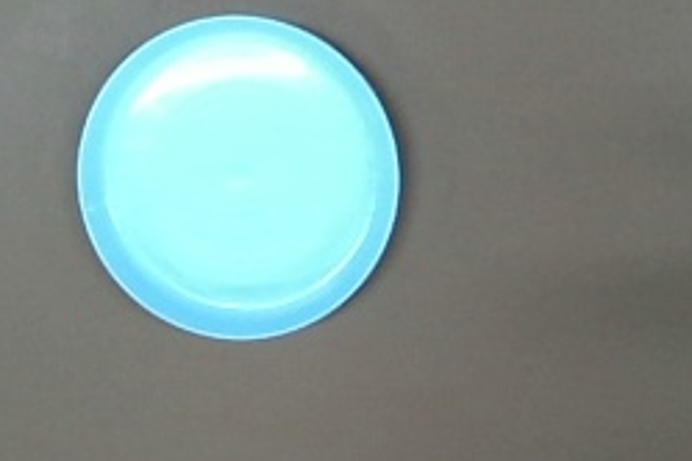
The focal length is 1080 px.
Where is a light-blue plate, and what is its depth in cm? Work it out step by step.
Pixel: (243, 176)
Edge pixels: (76, 177), (401, 177)
Apparent size = 401 - 76 = 325 px
Actual size: about 18.8 cm
Distance from the camera = focal length * actual size / apparent size = 1080 * 18.8 / 325 = 62.5 cm
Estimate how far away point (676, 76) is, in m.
0.60
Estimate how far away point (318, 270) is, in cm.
62.7
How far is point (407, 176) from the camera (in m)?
0.62
